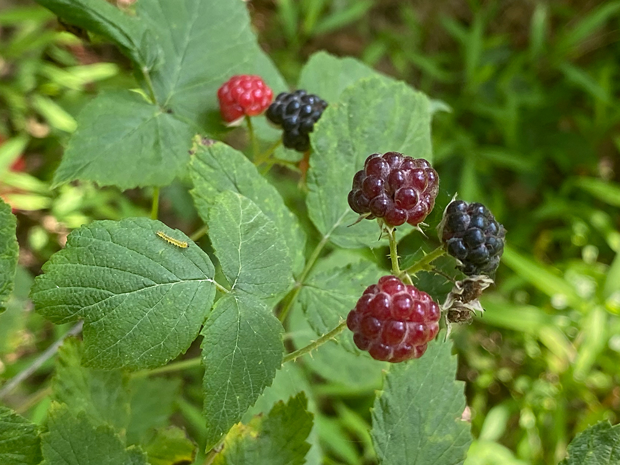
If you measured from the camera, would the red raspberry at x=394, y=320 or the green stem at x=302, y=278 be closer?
Should be the red raspberry.
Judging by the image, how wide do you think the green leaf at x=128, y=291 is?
I'd estimate 2.1 centimetres.
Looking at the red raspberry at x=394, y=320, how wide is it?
Just about 1.3 centimetres.
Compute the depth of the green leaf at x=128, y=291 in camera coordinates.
Approximately 10.9 centimetres.
